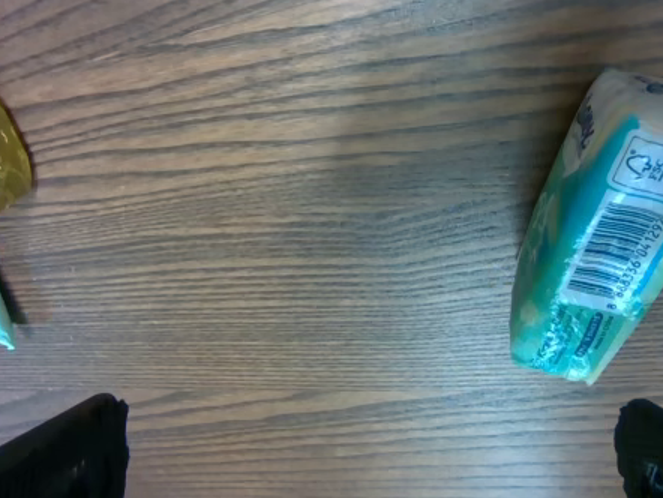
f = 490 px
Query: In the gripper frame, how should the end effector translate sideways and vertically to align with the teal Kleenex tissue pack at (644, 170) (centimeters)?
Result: In the gripper's frame, pointing the fingers straight at the teal Kleenex tissue pack at (644, 170) calls for a shift of 5.3 centimeters right and 4.4 centimeters up.
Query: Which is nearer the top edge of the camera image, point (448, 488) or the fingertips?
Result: The fingertips are closer to the top edge than point (448, 488).
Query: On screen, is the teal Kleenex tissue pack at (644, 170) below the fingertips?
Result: No.
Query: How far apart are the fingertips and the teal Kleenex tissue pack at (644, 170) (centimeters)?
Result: The fingertips are 7.3 centimeters from the teal Kleenex tissue pack at (644, 170).
